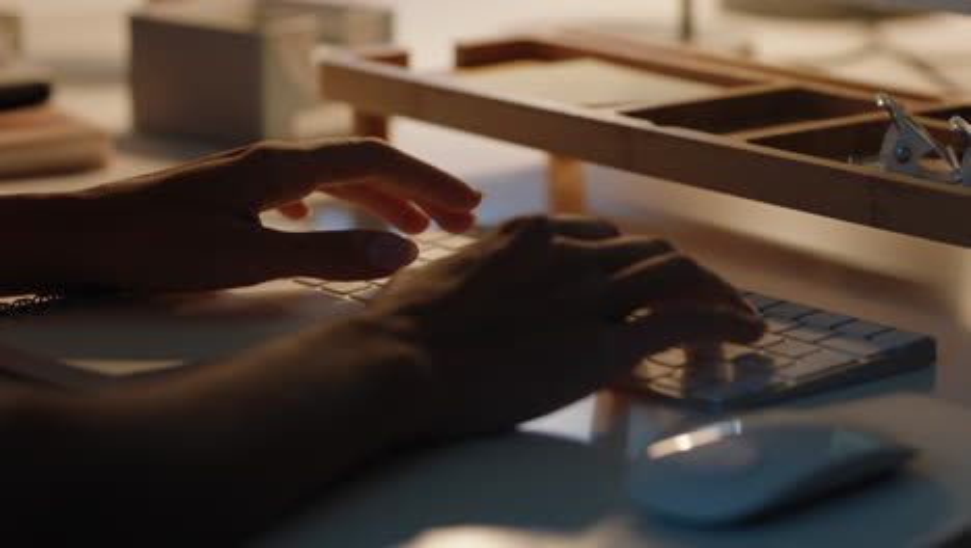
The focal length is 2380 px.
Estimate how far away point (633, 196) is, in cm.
138.1
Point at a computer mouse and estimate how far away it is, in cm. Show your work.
Pixel: (756, 468)
Edge pixels: (629, 484), (913, 449)
Span in the image = √((913 − 629)² + (484 − 449)²) = 286 px
Physical span ≈ 9.9 cm
Depth = focal length × physical span ÷ span in the image = 2380 × 9.9 ÷ 286 = 82.4 cm
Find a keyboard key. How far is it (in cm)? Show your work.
Pixel: (816, 366)
Edge pixels: (779, 374), (851, 358)
Span in the image = √((851 − 779)² + (374 − 358)²) = 74 px
Physical span ≈ 3.0 cm
Depth = focal length × physical span ÷ span in the image = 2380 × 3.0 ÷ 74 = 96.5 cm
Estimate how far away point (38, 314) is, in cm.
101.4
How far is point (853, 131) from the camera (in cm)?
117.1
